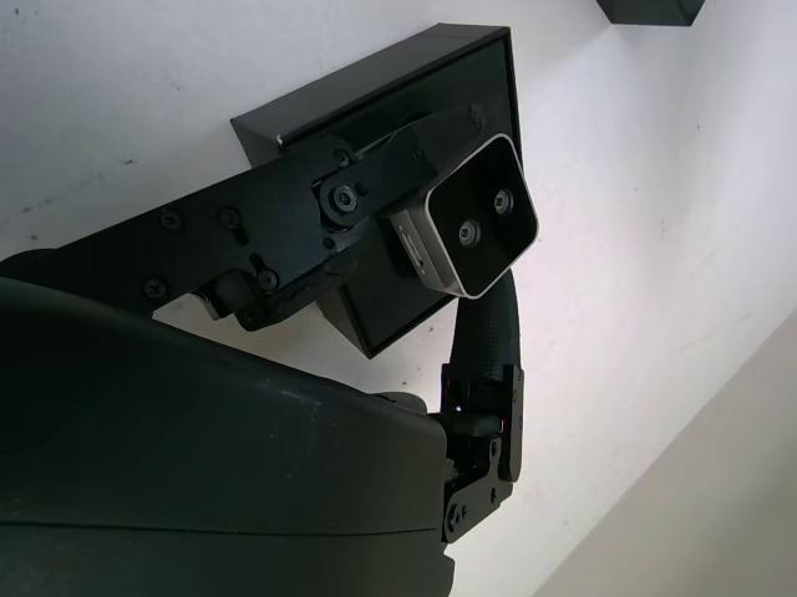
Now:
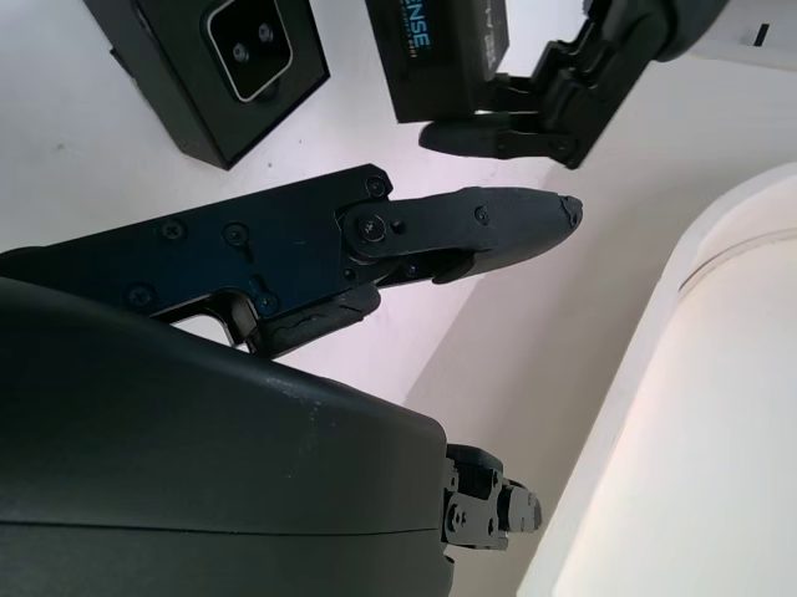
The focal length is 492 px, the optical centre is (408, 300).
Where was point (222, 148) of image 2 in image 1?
[368, 331]
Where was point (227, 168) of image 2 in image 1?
[370, 355]
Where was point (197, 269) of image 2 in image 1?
on the gripper
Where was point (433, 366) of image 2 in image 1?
[579, 555]
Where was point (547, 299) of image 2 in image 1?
[742, 492]
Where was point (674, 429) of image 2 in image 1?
out of view
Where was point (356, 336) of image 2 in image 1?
[492, 520]
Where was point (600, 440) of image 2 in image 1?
out of view
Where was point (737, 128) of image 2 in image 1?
out of view
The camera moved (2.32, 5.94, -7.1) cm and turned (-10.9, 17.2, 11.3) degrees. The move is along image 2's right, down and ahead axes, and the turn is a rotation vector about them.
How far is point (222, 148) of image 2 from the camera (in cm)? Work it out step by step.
Same point in image 1: (368, 331)
Lens distortion: small
With the camera's turn undone = (368, 331) rotated by (10.9, -17.2, -11.3) degrees = (209, 259)
Parallax in y = 259 - 148 = 111 px
Pixels from centre = 259 - 300 = -41 px
Depth = (focal length × move down - pixels from centre × move ahead) / parallax = (492 × 5.94 - (-41) × (-7.1)) / 111 = (2922.48 - 291.1) / 111 = 2631.38 / 111 = 23.7 cm
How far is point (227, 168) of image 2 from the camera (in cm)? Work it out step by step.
Same point in image 1: (370, 355)
Lens distortion: small
With the camera's turn undone = (370, 355) rotated by (10.9, -17.2, -11.3) degrees = (217, 284)
Parallax in y = 284 - 168 = 116 px
Pixels from centre = 284 - 300 = -16 px
Depth = (focal length × move down - pixels from centre × move ahead) / parallax = (492 × 5.94 - (-16) × (-7.1)) / 116 = (2922.48 - 113.6) / 116 = 2808.88 / 116 = 24.2 cm
